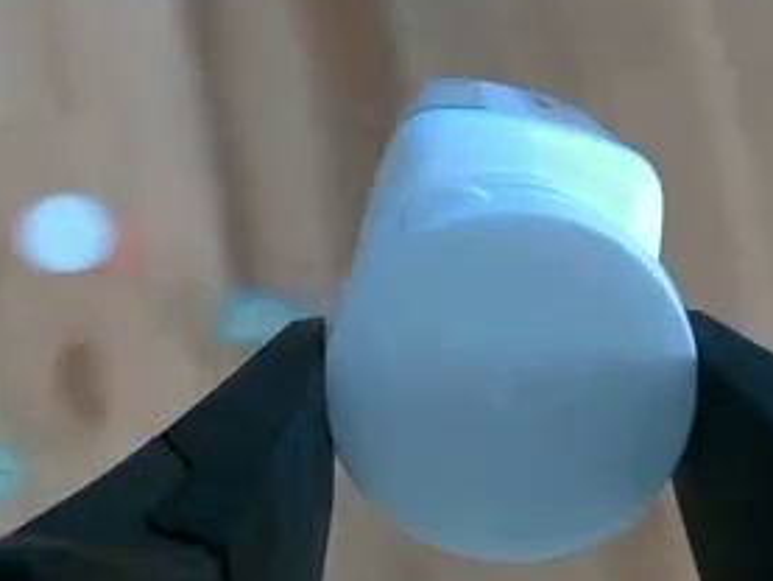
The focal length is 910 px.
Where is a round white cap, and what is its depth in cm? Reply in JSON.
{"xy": [512, 336], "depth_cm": 8.9}
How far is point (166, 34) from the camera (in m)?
0.375
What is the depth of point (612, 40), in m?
0.399
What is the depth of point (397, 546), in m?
0.370
